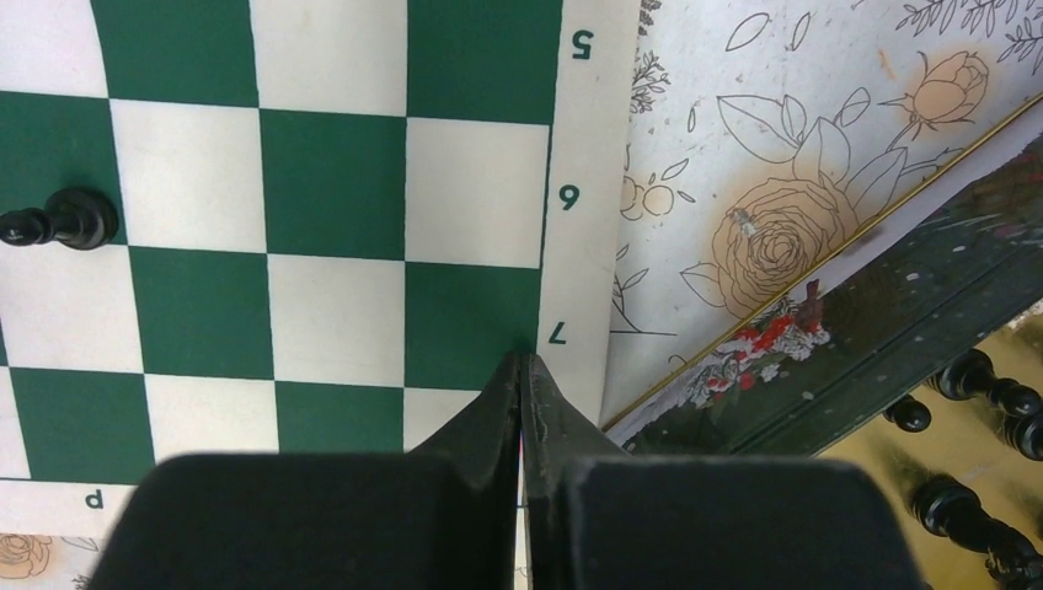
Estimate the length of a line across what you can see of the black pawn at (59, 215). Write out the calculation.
Actual span ≈ 1.4 cm
Edge pixels: (59, 189), (59, 242)
Span in the image = 242 − 189 = 53 px
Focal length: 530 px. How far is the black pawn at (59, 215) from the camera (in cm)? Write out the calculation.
Depth = focal length × actual span ÷ span in the image = 530 × 1.4 ÷ 53 = 14.0 cm
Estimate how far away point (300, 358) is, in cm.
15.1
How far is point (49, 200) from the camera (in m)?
0.13
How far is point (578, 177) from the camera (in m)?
0.14
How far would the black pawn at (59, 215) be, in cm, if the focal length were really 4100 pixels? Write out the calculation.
Depth = focal length × actual span ÷ span in the image = 4100 × 1.4 ÷ 53 = 108.3 cm
